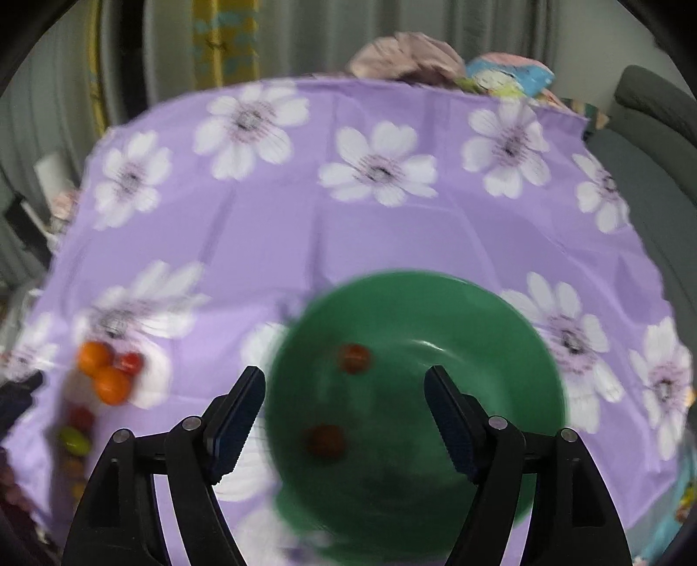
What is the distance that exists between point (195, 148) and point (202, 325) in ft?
1.40

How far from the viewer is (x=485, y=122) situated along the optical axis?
419 mm

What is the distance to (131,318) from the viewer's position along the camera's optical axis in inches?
9.03

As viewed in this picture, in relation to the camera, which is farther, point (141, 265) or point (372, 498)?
point (141, 265)

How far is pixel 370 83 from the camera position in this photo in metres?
0.40

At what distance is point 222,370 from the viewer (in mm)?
221

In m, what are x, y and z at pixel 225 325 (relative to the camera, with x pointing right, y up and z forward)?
(-0.117, -0.025, 0.238)

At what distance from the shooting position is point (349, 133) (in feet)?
1.53

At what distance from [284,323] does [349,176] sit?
0.38 metres

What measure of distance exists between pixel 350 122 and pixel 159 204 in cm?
42.9

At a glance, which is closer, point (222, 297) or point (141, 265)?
point (222, 297)

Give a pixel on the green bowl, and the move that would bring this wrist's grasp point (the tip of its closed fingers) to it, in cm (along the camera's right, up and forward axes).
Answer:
(501, 331), offset (12.5, 1.0, 6.5)

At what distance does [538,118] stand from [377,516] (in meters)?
0.71

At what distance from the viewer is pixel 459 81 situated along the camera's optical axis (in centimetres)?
39.9

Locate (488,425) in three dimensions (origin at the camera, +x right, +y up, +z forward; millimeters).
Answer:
(44, -39, 69)

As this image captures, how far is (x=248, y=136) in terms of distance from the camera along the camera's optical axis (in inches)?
17.32

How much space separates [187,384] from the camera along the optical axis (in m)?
0.22

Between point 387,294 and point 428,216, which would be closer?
point 387,294
